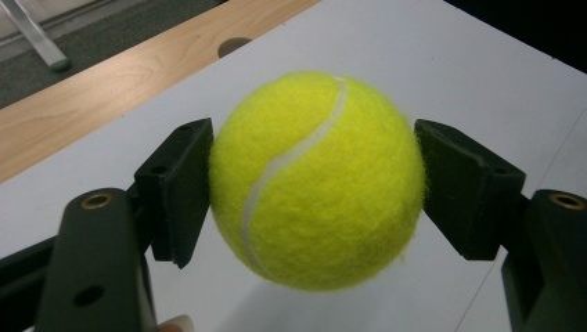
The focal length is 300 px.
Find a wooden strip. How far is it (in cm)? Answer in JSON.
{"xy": [46, 121], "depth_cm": 28.0}
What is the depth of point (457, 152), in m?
0.086
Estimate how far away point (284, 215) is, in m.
0.079
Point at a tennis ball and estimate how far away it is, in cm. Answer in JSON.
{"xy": [316, 168], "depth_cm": 7.6}
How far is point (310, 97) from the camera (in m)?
0.085
